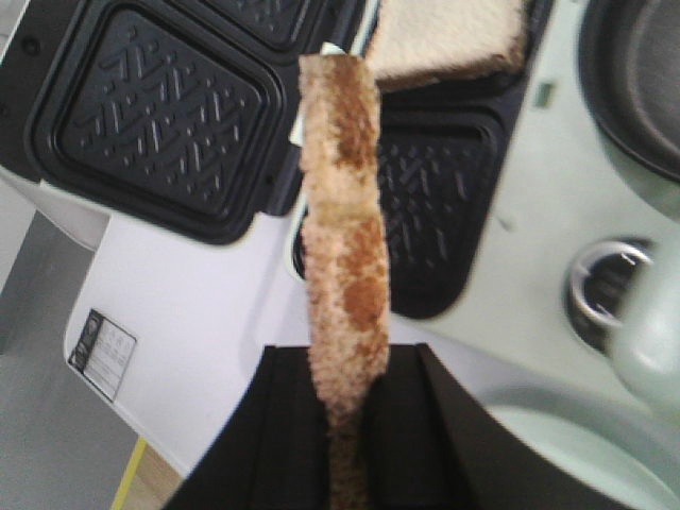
(1) How far from the back tray at pixel [441, 213] is the spot at [306, 456]? Answer in a sentence.
Solution: That's roughly 22.7 cm.
(2) Give the depth of the back tray at pixel [441, 213] relative to the camera. Tell me briefly.
Solution: About 30.0 cm.
(3) Out of the spot at [306, 456] and the spot at [37, 128], which one is the farther away? Answer in a sentence.
Solution: The spot at [37, 128] is further.
(4) How much distance separates the camera from the spot at [649, 288]? Tell me briefly.
Solution: Somewhere near 18.7 cm.
(5) please estimate depth for the spot at [155, 72]
Answer in a sentence.
Solution: It's roughly 31.5 cm from the lens.
(6) the depth at the spot at [366, 107]? Answer in a sentence.
Solution: It's 10.5 cm away.
(7) Tell me the distance from the viewpoint to the spot at [201, 43]. Tell me briefly.
Solution: Looks like 32.9 cm.
(8) What is the depth value of the spot at [425, 71]? Tell me briefly.
Solution: Close to 32.5 cm.
